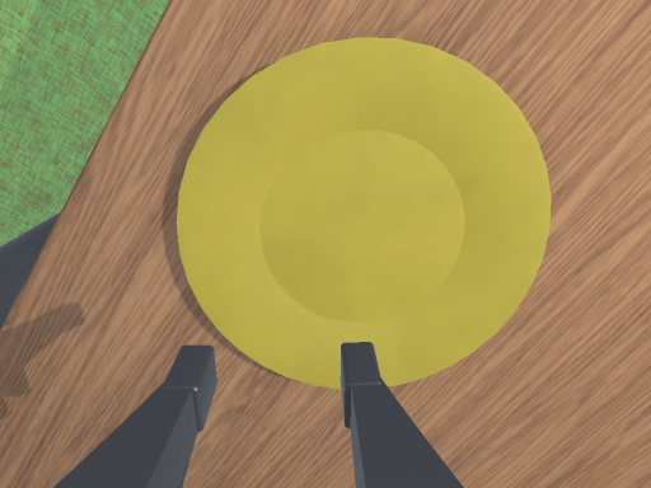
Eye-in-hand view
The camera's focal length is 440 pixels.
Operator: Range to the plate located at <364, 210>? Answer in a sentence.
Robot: The camera's distance to the plate located at <364, 210> comes out to 283 mm.
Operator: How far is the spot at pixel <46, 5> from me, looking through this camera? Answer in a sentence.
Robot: The depth at the spot at pixel <46, 5> is 1015 mm.
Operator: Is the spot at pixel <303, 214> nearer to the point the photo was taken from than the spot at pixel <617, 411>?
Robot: yes
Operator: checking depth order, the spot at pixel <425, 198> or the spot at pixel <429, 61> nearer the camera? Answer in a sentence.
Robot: Out of the spot at pixel <425, 198> and the spot at pixel <429, 61>, closest to the camera is the spot at pixel <429, 61>.
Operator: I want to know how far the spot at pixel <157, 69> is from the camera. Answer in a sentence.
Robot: The distance between the lens and the spot at pixel <157, 69> is 252 mm.
